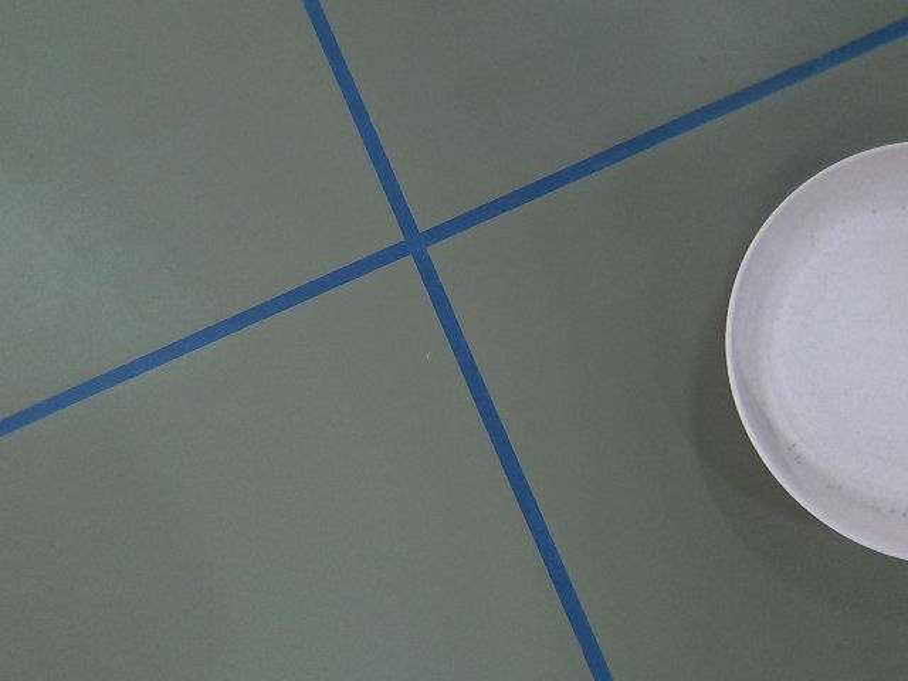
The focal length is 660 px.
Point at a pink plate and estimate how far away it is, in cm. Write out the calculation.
Location: (839, 356)
Edges: (816, 175), (816, 517)
Size in the image = 517 - 175 = 342 px
True size ~ 18.7 cm
Distance = focal length * true size / size in the image = 660 * 18.7 / 342 = 36.1 cm
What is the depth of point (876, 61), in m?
0.39
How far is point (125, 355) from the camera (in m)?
0.41
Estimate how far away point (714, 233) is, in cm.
39.3
